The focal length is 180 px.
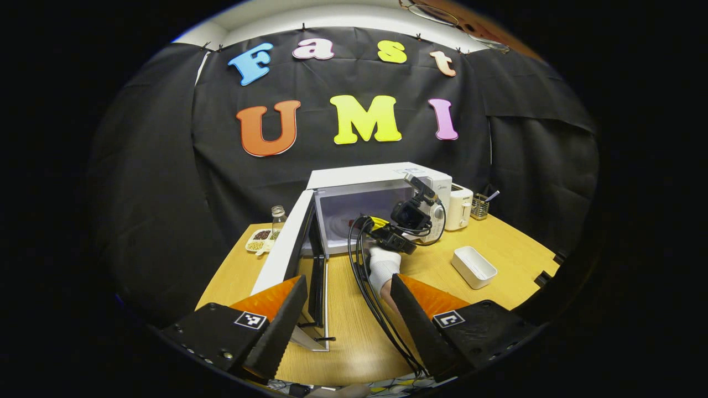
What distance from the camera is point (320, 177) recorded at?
1.705 feet

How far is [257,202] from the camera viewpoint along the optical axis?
0.745 meters

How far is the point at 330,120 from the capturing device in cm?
74.5

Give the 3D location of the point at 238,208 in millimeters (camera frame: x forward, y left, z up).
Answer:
(736, 550, -31)

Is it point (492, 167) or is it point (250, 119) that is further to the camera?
point (492, 167)

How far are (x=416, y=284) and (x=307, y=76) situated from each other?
977mm

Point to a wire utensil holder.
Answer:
[480, 205]

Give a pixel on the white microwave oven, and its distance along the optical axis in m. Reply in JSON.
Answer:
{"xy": [381, 182], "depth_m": 0.425}

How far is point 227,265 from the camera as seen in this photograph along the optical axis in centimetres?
43.3

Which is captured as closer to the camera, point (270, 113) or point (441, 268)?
point (441, 268)

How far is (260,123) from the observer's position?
0.657 metres

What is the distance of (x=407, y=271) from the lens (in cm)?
40.9

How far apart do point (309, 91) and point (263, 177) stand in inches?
20.37

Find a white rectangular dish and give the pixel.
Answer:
(474,267)

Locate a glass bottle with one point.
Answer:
(278, 216)

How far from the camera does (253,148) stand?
2.234 feet

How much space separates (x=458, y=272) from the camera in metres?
0.371

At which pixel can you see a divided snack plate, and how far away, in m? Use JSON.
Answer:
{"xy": [259, 241], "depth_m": 0.560}

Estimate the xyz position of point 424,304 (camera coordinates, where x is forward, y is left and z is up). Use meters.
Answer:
(0.089, -0.047, -0.075)

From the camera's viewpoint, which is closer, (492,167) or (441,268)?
(441,268)

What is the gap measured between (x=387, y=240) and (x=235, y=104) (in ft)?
2.998

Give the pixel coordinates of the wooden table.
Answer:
(354, 337)

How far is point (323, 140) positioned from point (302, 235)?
64.8 centimetres
